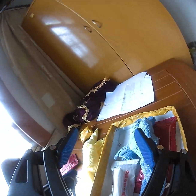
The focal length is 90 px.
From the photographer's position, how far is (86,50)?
53.4 cm

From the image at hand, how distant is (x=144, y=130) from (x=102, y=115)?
315mm

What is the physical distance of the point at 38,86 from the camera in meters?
0.504

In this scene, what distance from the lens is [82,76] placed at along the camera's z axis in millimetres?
661

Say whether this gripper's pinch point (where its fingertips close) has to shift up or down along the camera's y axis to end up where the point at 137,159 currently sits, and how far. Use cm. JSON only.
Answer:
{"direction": "down", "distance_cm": 8.5}

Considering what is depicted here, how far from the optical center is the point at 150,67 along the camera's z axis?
46.4 centimetres

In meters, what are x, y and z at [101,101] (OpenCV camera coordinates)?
(0.022, 0.020, 0.549)

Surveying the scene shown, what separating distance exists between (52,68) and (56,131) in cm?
46.8

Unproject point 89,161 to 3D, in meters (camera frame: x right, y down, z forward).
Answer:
(-0.026, 0.169, 0.205)

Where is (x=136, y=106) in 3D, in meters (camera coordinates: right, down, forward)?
(0.142, 0.032, 0.324)

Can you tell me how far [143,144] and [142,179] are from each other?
118 mm

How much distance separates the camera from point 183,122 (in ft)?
0.475

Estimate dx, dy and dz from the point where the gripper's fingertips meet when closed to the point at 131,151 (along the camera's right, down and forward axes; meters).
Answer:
(0.063, 0.074, 0.046)

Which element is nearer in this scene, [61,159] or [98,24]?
[61,159]

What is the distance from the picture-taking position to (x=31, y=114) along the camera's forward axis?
467mm

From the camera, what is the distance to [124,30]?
0.387 meters

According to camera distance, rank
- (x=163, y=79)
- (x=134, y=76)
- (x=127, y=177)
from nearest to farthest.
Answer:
1. (x=127, y=177)
2. (x=163, y=79)
3. (x=134, y=76)

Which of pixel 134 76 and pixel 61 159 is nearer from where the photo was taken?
pixel 61 159

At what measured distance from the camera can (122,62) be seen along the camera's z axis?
519 mm

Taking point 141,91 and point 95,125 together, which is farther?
point 95,125

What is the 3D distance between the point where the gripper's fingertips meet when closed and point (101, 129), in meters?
0.263

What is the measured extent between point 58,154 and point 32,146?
629 mm

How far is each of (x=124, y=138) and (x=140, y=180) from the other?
0.139m

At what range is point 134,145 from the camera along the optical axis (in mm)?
145

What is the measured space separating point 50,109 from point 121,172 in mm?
523

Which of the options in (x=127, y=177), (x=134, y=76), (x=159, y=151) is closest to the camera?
(x=159, y=151)

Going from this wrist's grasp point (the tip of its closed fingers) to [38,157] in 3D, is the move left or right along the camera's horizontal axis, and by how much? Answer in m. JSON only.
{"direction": "left", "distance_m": 0.068}
